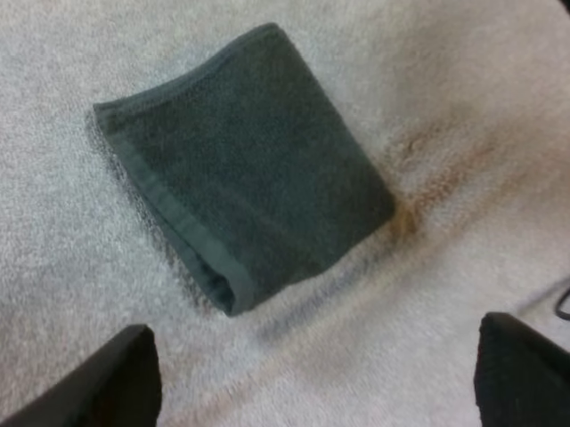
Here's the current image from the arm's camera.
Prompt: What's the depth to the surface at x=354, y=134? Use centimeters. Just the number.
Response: 38.8

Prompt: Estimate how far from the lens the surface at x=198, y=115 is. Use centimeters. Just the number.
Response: 34.6

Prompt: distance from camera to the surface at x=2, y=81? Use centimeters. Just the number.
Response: 31.1

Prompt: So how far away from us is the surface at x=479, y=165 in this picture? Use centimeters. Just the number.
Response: 42.3

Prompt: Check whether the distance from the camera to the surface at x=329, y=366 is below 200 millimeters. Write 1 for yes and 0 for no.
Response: 0

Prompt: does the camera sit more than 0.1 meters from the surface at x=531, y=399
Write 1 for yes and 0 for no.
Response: 0

